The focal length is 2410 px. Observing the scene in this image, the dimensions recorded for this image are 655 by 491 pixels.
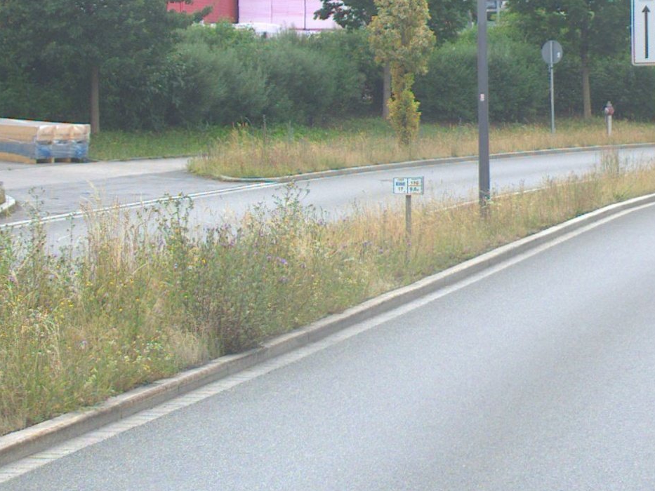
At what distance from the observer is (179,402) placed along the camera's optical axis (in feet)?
45.5

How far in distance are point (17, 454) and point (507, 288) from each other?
12137 mm

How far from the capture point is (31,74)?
195 feet

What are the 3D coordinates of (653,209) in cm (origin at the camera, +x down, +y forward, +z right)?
(-55, 3671, 498)

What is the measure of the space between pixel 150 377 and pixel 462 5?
53521 millimetres

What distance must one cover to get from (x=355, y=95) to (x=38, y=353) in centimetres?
5272

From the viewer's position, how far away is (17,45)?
55293 millimetres

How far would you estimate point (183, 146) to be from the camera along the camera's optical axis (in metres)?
56.4

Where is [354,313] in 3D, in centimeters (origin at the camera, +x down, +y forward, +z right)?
(53, 1912, 22)

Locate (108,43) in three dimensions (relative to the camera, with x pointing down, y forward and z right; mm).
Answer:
(-4537, 54424, -4950)

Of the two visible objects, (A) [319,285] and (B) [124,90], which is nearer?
(A) [319,285]

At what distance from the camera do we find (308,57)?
63966 mm

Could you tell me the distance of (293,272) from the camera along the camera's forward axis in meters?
18.1

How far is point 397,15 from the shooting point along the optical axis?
67159mm

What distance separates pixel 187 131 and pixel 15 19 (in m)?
5.70

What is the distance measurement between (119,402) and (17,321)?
0.80m

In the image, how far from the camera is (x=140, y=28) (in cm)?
5487

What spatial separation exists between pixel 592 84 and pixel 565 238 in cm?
5109

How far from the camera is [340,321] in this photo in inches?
726
